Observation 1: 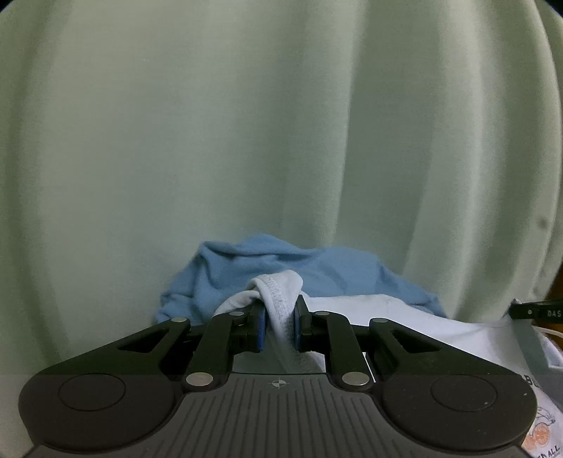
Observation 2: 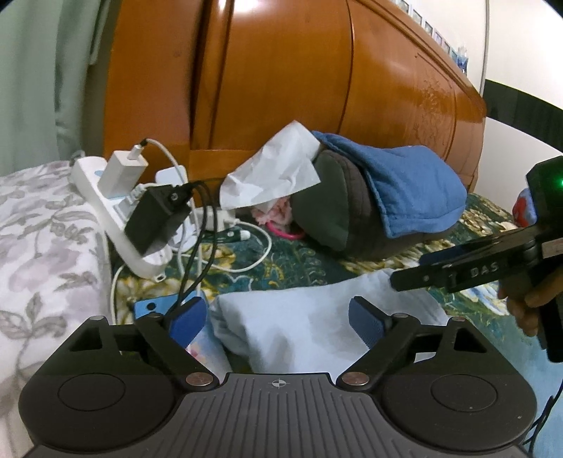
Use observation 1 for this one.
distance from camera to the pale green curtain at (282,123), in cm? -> Looking through the camera, the pale green curtain at (282,123) is about 32.7 cm away.
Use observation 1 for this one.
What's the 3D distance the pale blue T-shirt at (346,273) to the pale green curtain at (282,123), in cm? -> The straight-line distance between the pale blue T-shirt at (346,273) and the pale green curtain at (282,123) is 20.9 cm.
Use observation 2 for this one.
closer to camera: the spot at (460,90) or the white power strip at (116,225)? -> In the depth comparison of the spot at (460,90) and the white power strip at (116,225), the closer one is the white power strip at (116,225).
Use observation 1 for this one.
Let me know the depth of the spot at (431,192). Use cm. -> Relative to the camera, the spot at (431,192) sits at a depth of 31.5 cm.
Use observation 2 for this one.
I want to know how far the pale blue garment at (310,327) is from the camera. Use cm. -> Seen from the camera, the pale blue garment at (310,327) lies at a depth of 22.7 cm.
